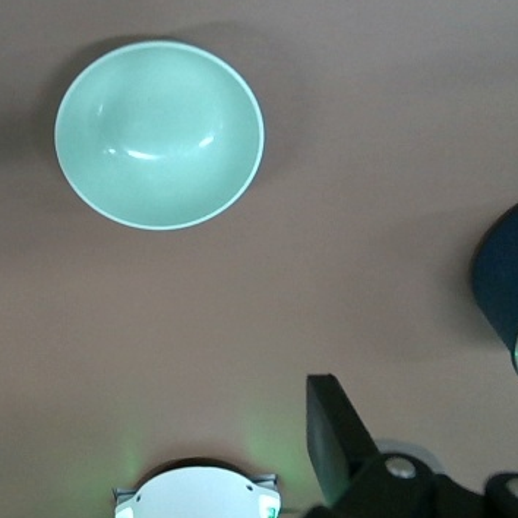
What's the vertical misalignment between the gripper heading and the green bowl @ (157, 123), seen in the wrist cam? Round it.
Up by 3 inches.
How far does the arm still need to advance before the fingertips are even with the green bowl @ (157, 123)? Round it.
~10 inches.
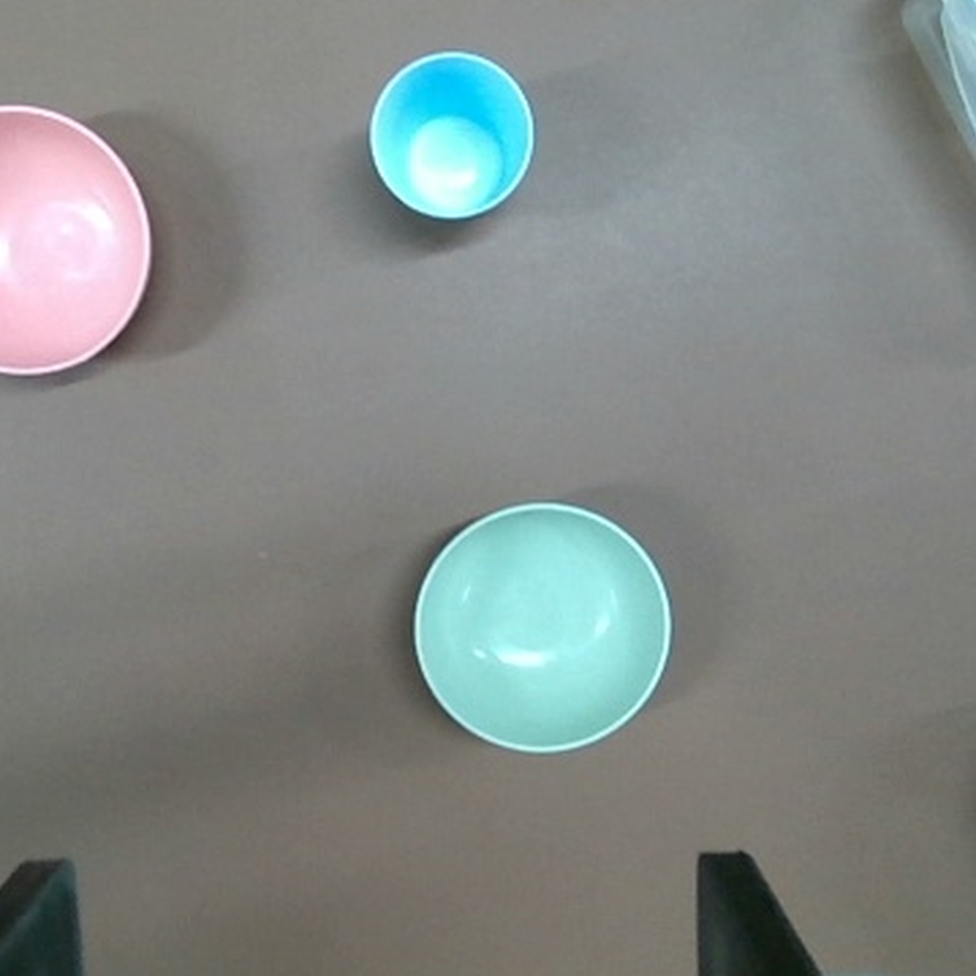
How far does the arm still need to advance before the fingertips are even with the green bowl @ (542, 629)? Round it.
~17 inches.
